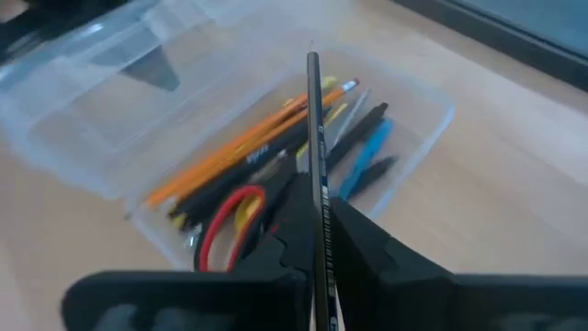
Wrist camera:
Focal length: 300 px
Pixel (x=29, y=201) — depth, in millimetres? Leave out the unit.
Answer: 230
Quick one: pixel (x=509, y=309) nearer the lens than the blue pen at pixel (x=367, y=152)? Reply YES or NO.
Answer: YES
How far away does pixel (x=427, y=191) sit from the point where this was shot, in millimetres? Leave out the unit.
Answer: 229
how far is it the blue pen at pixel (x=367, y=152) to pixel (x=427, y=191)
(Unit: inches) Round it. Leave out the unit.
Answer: 2
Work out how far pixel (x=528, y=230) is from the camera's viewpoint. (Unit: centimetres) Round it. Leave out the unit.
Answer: 21
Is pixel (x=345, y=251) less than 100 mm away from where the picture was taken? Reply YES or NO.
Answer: YES
